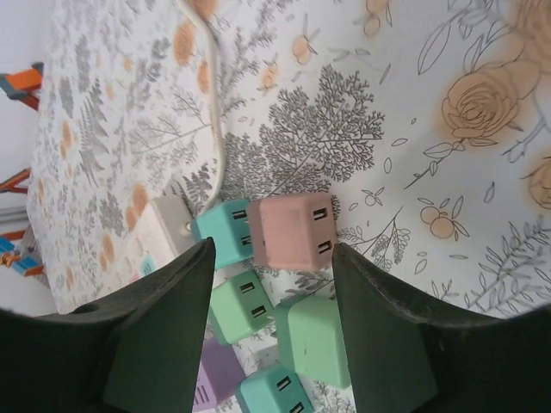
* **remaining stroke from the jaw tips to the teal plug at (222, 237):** 4.7 cm
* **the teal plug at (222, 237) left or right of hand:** Left
